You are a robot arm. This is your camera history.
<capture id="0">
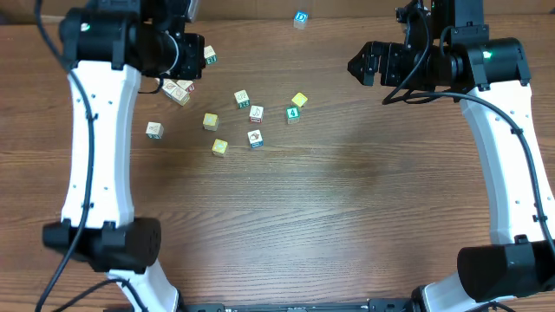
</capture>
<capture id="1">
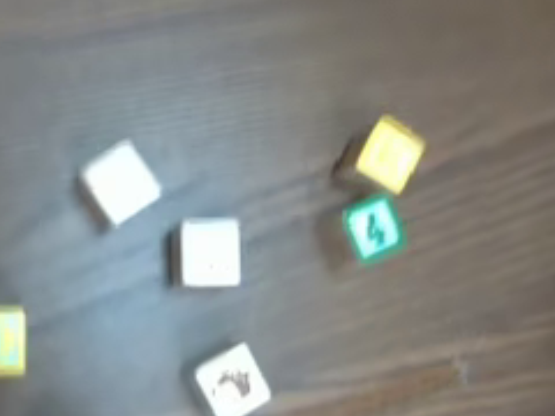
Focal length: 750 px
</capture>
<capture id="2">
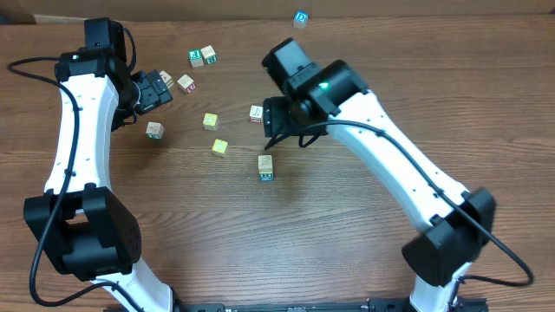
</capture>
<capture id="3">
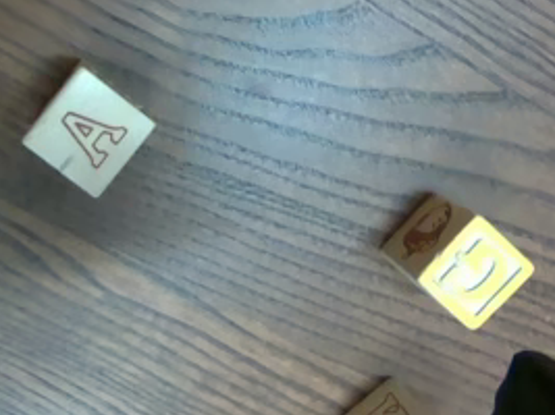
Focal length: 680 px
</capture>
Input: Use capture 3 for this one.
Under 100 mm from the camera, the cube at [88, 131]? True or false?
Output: False.
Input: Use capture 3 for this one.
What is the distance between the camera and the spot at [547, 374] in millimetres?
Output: 94 mm.
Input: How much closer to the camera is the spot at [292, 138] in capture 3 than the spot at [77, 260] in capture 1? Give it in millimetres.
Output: 133 mm.
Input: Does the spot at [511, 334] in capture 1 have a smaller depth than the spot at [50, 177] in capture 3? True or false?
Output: False.
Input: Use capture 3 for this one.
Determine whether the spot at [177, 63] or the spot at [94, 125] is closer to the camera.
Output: The spot at [94, 125].
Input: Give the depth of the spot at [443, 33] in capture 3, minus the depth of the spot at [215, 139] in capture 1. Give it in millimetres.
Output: -163 mm.
